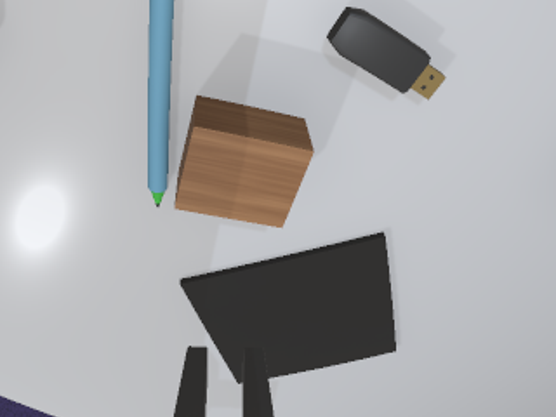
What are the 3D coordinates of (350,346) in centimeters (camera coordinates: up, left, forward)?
(-8.7, -4.7, 30.8)

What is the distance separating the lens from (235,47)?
0.597ft

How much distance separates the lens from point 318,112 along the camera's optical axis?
0.668 feet

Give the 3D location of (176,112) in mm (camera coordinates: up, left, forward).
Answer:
(39, 41, 197)

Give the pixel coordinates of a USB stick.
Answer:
(384, 52)

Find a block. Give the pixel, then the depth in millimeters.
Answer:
(242,162), 186 millimeters

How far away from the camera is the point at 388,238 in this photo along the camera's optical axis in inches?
10.01

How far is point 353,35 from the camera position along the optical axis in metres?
0.17

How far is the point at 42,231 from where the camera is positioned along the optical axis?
23.0cm

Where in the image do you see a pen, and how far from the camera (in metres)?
[162,13], 0.162 metres

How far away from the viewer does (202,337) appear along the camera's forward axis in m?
0.29

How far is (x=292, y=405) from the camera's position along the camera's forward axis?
36.1 cm

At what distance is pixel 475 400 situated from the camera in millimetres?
392

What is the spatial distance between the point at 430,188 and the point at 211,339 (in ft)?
0.52

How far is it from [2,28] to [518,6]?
205 mm

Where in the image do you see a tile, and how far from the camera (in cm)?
[301, 306], 27.7 cm
